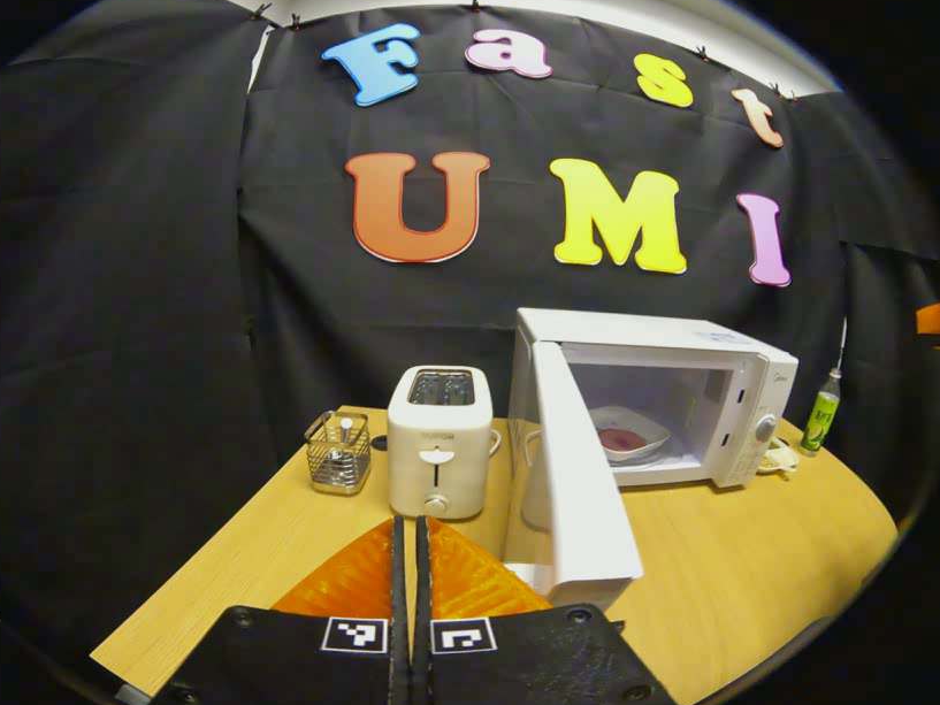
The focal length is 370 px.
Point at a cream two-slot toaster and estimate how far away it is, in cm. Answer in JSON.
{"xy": [438, 441], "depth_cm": 36.5}
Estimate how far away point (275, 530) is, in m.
0.374
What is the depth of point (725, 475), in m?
0.375
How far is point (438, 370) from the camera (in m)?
0.534
